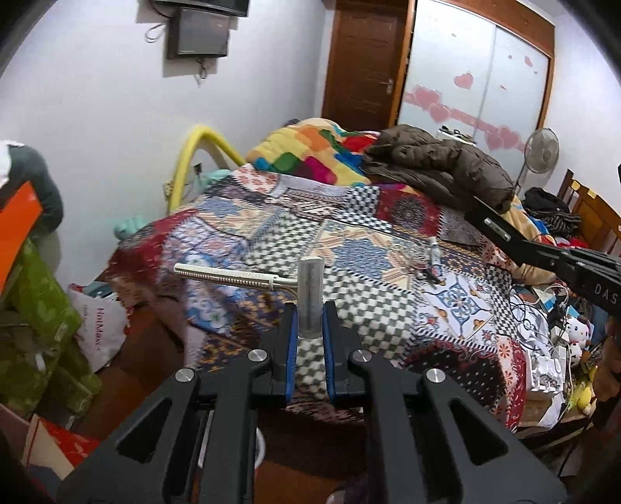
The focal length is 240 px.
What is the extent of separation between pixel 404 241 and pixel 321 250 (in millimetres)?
217

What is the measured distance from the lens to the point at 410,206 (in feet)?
2.214

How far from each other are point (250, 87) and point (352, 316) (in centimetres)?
173.3

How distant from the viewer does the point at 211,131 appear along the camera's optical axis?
1.216 meters

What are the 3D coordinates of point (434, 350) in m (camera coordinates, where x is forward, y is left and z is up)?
(0.353, -0.217, -0.176)

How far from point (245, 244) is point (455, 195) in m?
0.596

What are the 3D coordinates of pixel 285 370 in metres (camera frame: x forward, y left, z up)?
(0.074, 0.009, -0.041)

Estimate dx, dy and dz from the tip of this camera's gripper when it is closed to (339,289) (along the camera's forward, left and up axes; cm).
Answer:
(29.9, -5.1, -3.6)

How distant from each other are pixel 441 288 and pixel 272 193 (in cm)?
59.7

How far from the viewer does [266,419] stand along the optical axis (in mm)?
597

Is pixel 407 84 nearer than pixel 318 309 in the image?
No

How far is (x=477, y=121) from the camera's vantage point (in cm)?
160.7

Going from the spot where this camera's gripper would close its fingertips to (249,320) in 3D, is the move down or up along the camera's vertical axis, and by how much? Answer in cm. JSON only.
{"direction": "down", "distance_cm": 8.7}

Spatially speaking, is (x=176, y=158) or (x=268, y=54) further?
(x=268, y=54)

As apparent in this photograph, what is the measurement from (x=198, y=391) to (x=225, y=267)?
37.4cm

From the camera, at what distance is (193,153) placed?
120.9cm

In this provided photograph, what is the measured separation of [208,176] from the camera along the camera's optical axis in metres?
0.876

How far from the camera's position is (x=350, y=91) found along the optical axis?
2.401 m

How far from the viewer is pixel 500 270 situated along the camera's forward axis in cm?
54.0

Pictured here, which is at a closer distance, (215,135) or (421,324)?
(421,324)

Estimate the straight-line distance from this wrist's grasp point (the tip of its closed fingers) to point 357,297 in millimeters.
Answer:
305

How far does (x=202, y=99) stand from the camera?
1.080 m

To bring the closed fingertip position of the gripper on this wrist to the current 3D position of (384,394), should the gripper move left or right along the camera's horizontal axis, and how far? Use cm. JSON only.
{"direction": "right", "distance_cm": 2.2}

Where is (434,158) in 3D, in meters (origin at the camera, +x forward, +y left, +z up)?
(0.623, -0.379, 0.281)

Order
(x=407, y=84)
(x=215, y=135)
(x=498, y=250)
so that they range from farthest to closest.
(x=407, y=84), (x=215, y=135), (x=498, y=250)

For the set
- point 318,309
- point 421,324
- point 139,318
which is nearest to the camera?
point 318,309

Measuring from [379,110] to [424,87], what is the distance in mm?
848
